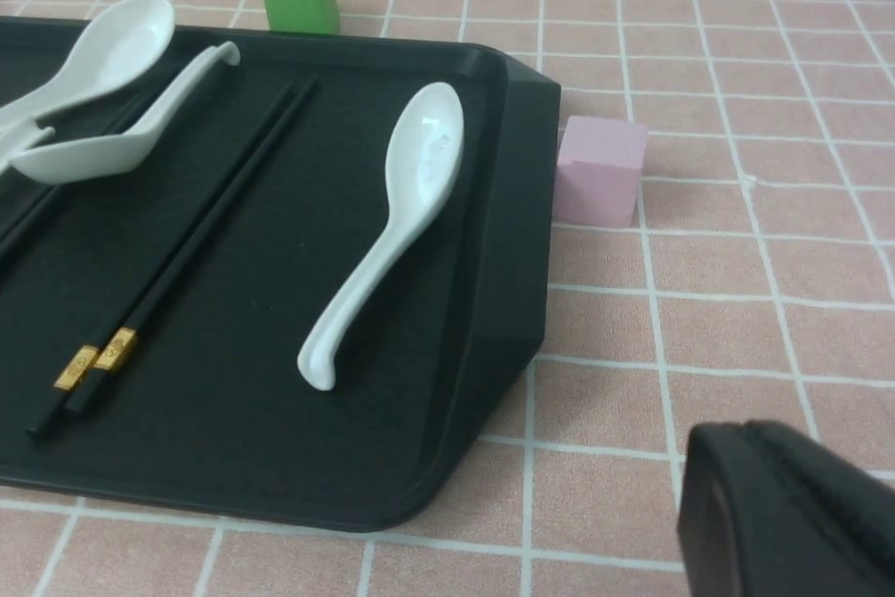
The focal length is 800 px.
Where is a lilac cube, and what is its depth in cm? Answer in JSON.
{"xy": [600, 171], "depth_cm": 36.0}
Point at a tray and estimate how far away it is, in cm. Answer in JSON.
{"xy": [234, 402], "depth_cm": 30.3}
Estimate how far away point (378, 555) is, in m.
0.26
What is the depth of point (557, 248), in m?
0.36
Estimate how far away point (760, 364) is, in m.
0.31
